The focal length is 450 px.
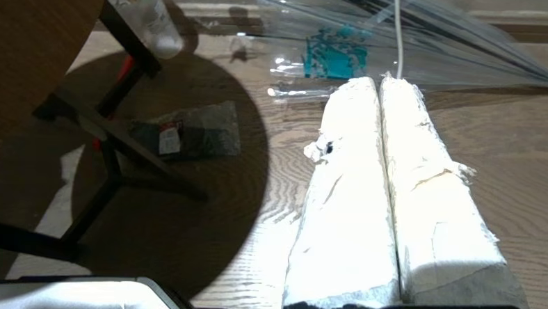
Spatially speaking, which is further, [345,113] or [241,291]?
[241,291]

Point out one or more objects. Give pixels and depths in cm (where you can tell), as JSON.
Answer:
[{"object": "clear umbrella", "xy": [391, 26]}, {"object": "wood floor", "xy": [517, 159], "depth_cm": 72.6}]

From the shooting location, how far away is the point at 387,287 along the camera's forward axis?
69mm

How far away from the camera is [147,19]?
814 millimetres

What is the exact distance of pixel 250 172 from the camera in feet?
2.61

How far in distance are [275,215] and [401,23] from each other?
1.214 ft

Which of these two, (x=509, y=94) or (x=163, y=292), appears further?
(x=509, y=94)

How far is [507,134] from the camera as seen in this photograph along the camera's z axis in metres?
0.74

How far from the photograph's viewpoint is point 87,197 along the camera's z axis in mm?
838

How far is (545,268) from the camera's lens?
0.66m

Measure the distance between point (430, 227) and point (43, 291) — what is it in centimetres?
52.3

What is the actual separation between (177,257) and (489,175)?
53.2 centimetres

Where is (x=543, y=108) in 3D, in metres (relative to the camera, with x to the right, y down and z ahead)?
(0.485, -0.081, 0.748)

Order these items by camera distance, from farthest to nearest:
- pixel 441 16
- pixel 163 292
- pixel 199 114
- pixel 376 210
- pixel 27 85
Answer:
pixel 199 114 > pixel 441 16 > pixel 163 292 > pixel 27 85 > pixel 376 210

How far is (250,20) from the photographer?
85.5 cm

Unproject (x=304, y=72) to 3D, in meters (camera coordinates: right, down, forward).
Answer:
(0.049, -0.130, 0.702)

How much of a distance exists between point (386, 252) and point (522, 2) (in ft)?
2.67

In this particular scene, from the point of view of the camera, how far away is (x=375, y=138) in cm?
9.6
